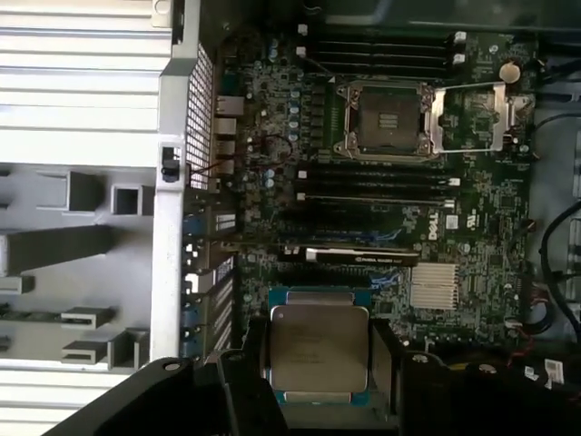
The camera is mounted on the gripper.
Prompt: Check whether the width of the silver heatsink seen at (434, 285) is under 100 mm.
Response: Yep

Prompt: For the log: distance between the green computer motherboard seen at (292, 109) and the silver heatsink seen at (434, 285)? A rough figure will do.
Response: 219 mm

